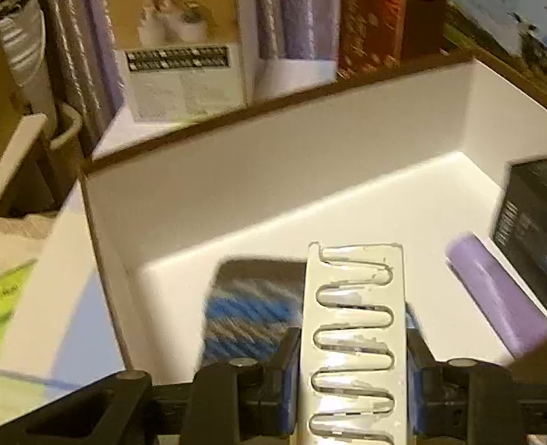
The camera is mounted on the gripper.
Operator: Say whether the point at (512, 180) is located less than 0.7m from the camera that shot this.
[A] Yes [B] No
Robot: A
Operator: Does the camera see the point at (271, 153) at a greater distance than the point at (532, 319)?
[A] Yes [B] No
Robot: A
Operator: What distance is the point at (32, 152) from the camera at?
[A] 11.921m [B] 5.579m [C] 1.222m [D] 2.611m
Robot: C
